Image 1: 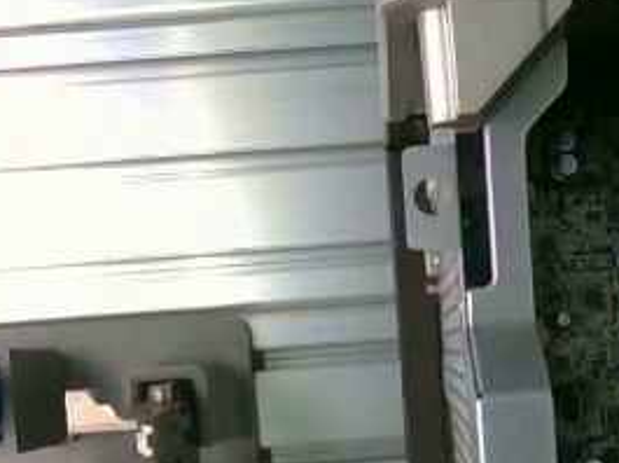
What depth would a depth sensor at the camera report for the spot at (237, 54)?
38.6 centimeters
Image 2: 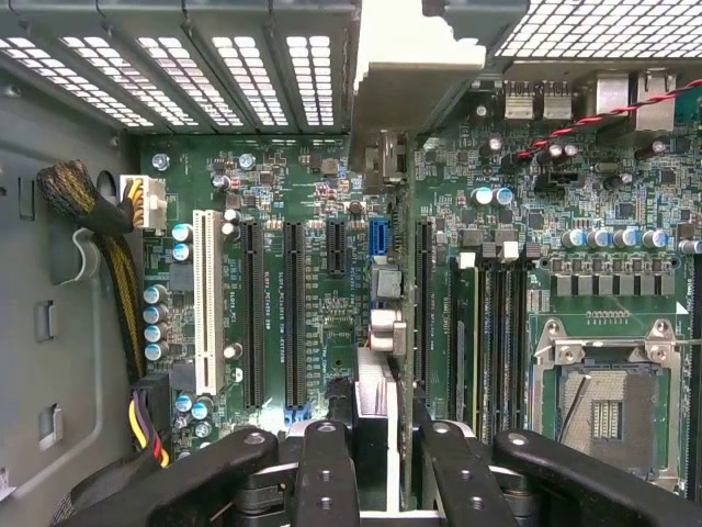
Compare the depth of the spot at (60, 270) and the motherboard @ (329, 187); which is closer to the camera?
the spot at (60, 270)
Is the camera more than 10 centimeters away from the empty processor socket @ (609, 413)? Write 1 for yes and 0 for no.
1
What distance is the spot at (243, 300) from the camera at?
21.0 centimeters
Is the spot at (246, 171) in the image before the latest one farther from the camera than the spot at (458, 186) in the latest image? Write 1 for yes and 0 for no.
1
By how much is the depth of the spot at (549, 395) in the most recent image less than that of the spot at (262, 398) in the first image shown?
15.6 centimeters
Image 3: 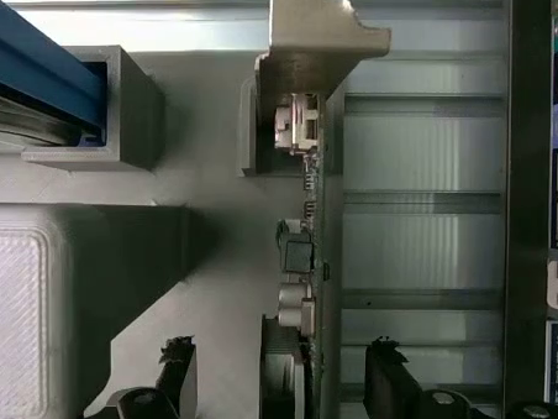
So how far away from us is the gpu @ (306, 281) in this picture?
12.5 centimeters
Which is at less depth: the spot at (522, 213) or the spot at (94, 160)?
the spot at (94, 160)
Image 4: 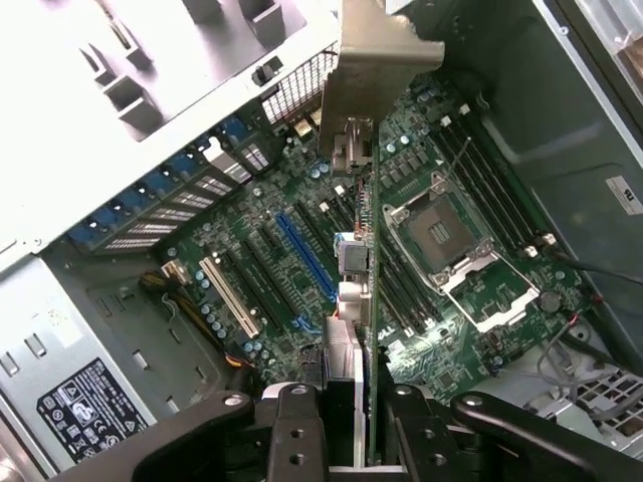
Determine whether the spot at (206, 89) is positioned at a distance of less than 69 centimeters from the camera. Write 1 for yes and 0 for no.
1
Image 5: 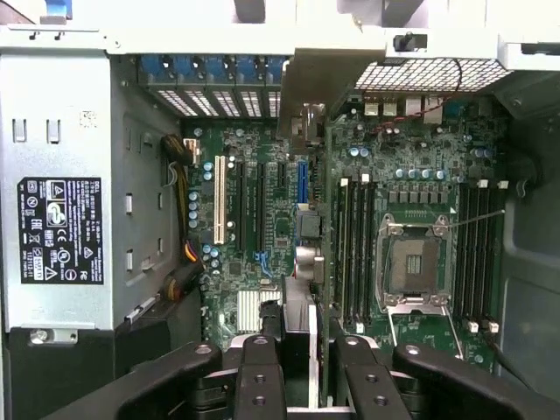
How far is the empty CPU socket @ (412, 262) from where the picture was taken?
35.0 centimeters
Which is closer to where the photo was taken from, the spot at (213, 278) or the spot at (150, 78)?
the spot at (150, 78)
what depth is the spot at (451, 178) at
34.7 centimeters
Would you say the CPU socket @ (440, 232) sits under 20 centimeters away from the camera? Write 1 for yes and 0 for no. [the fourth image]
0
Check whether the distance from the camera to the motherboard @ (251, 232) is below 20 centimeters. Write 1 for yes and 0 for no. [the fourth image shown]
0
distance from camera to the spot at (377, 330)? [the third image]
20.3 centimeters
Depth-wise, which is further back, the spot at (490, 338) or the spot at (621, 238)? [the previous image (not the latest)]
the spot at (490, 338)
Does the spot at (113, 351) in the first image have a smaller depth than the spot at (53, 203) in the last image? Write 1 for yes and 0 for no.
0
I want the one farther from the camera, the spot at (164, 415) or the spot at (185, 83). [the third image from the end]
the spot at (185, 83)
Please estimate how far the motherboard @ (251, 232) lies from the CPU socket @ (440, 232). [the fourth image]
18.0 centimeters
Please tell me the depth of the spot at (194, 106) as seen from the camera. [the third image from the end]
19.7 centimeters
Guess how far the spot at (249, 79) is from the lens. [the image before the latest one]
22.7 centimeters
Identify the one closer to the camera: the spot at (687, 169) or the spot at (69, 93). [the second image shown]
the spot at (69, 93)
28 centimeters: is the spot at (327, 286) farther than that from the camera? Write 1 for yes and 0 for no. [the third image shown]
0
